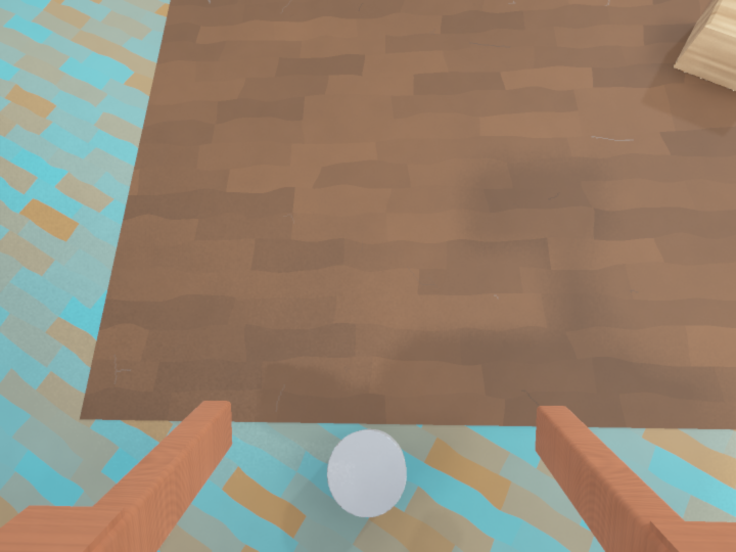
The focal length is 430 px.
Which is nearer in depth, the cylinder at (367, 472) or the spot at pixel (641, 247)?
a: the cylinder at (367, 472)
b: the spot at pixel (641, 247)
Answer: a
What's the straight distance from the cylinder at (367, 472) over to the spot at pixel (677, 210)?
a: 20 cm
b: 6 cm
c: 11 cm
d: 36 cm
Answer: a
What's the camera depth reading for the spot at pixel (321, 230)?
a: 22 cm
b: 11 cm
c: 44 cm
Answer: a
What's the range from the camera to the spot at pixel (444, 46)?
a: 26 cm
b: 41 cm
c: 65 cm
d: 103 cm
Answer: a
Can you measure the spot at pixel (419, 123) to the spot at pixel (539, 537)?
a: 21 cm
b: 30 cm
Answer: a
